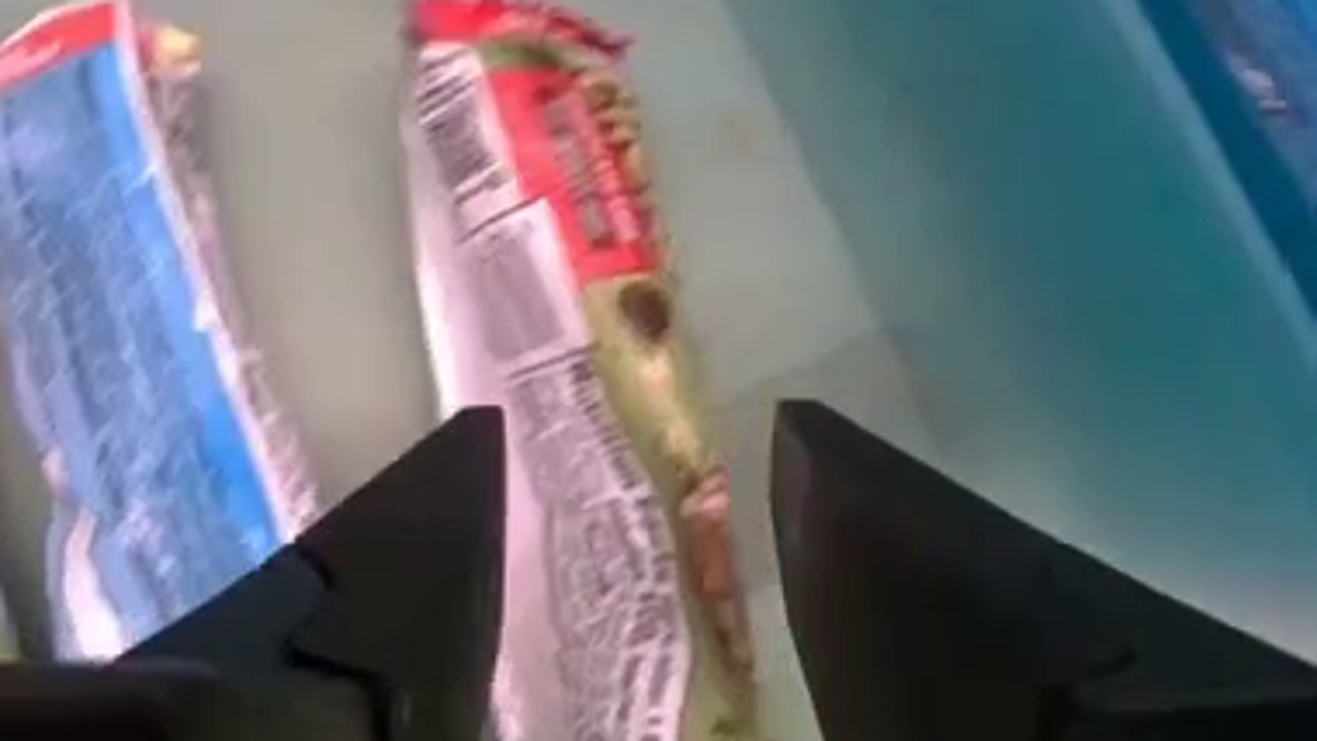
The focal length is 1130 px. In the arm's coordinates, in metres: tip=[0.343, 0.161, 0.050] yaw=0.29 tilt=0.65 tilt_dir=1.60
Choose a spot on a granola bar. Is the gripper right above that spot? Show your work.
Granola bar: at (573, 372)
Going straight down, the gripper lands at: (606, 477)
Gap right in the image: about -0.004 m
Gap up in the image: about 0.012 m
Image right, in the arm's axes = (cos(yaw), sin(yaw)) = (cos(0.29), sin(0.29)) = (0.958, 0.286)
Image up, in the arm's axes = (-sin(yaw), cos(yaw)) = (-0.286, 0.958)
Move = gap right * image right + gap up * image up = -0.004 * (0.958, 0.286) + 0.012 * (-0.286, 0.958) = (-0.007, 0.010) m
New position = tip + move = (0.343, 0.161) + (-0.007, 0.010) = (0.336, 0.171) m
Length of the move = sqrt((-0.007)^2 + 0.010^2) = 0.012 m
Lined up (within 0.02 m)? 0.012 < 0.02, so yes
